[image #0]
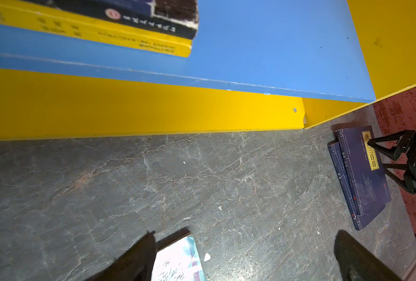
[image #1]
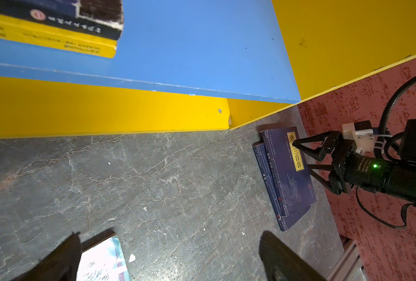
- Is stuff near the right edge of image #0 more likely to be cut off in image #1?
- No.
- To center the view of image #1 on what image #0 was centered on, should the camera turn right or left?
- Left.
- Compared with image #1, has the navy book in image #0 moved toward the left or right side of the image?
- Right.
